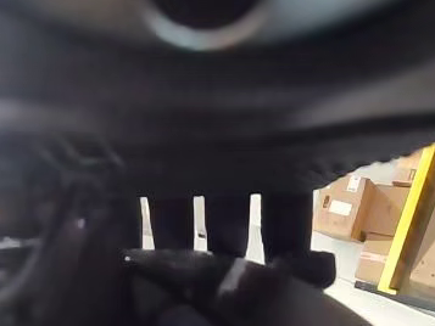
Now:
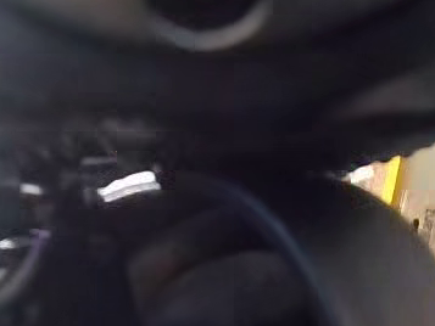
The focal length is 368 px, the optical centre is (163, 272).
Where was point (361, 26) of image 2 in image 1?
on the gripper
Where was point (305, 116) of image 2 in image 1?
on the gripper
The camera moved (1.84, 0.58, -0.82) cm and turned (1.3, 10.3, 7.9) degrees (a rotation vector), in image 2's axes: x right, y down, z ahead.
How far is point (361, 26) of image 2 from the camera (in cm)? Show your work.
Same point in image 1: it moves with the camera, so can't triangulate
Depth by eye ≈ 4.3 cm
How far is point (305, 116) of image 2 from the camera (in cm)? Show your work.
Same point in image 1: it moves with the camera, so can't triangulate
Depth by eye ≈ 5.0 cm
